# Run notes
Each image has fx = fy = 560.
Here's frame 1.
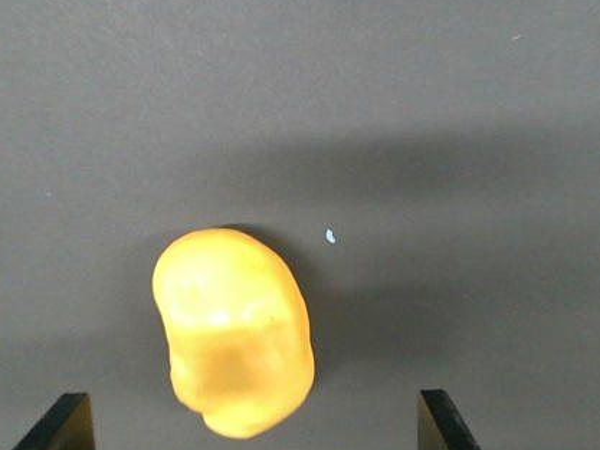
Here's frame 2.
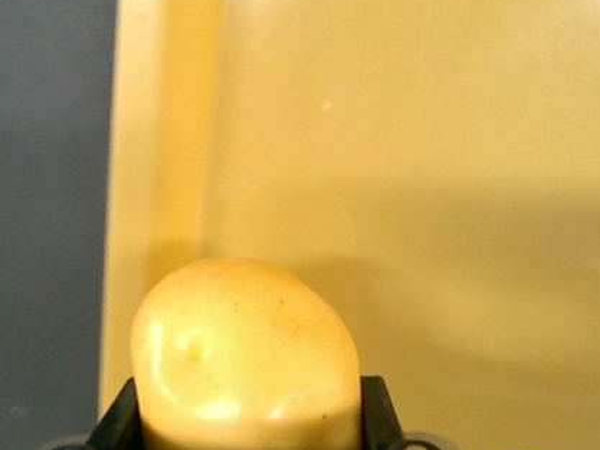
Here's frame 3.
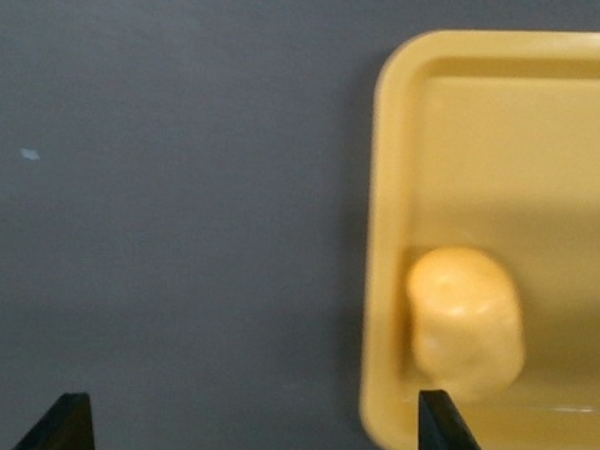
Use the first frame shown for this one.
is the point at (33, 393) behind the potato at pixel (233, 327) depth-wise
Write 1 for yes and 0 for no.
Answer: 1
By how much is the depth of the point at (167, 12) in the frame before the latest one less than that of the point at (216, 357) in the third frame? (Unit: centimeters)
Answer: 21.2
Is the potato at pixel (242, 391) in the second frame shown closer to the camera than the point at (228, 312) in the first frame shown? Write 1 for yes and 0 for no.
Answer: 1
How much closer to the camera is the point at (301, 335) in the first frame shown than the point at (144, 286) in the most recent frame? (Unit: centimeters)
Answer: 13.4
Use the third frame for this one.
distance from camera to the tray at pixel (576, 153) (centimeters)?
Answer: 32.7
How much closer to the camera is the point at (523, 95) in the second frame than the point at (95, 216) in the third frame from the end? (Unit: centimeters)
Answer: 7.3
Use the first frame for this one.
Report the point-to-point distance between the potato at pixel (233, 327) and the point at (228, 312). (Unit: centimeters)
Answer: 0.6
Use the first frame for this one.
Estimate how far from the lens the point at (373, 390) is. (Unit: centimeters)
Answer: 28.2
